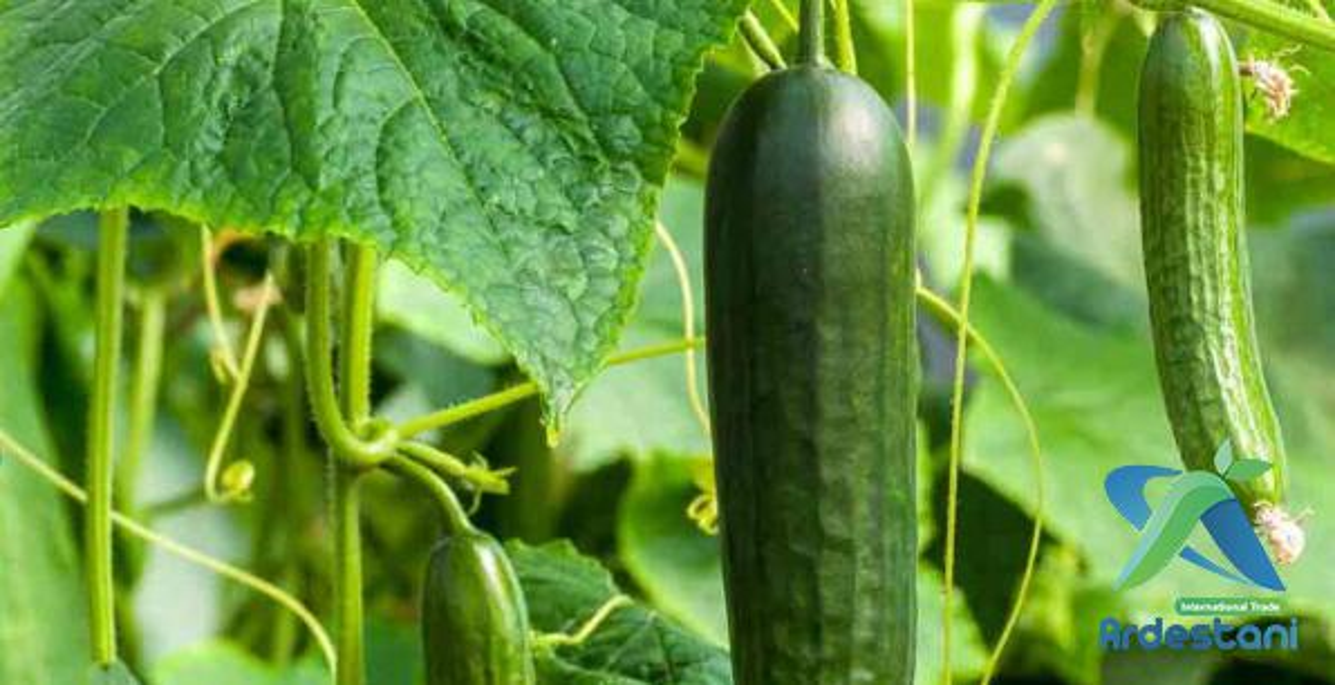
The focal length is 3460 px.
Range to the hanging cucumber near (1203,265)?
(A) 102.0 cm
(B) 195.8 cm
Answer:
(A) 102.0 cm
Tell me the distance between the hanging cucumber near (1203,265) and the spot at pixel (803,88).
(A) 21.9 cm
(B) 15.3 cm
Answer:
(B) 15.3 cm
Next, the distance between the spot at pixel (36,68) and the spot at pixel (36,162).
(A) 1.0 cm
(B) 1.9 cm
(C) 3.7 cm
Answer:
(C) 3.7 cm
